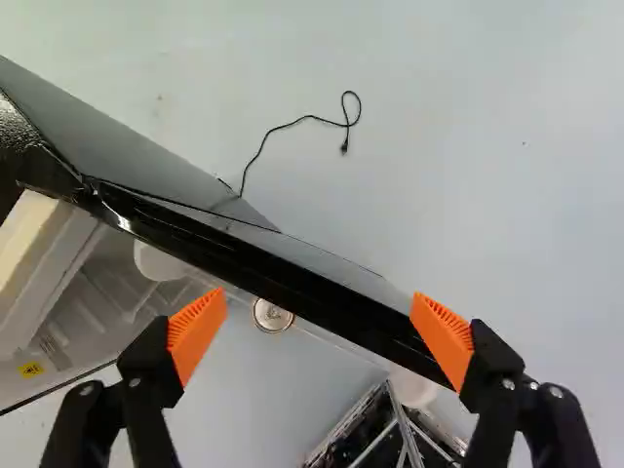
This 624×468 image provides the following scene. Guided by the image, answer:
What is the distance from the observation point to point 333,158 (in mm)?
1026

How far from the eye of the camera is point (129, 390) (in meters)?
0.098

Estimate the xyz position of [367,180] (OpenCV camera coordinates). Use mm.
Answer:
(199, -281, 1009)

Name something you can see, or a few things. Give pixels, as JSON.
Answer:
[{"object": "can lid", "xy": [272, 316]}]

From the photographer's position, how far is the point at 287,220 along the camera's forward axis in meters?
1.036

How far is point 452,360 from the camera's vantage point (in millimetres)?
127

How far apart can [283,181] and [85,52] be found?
4.558 ft

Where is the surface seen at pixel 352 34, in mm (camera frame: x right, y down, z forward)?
(142, -960, 1040)

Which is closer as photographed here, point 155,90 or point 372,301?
point 372,301

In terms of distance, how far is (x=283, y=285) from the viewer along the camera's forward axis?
21.5 centimetres

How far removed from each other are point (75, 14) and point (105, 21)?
0.267 meters

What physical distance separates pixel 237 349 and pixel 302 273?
0.956 metres

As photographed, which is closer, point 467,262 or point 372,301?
point 372,301

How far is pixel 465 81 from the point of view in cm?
98.6

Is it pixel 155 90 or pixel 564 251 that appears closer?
pixel 564 251

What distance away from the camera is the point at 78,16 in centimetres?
122.7

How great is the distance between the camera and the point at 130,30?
1.176m

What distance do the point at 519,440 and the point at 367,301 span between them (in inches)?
47.98
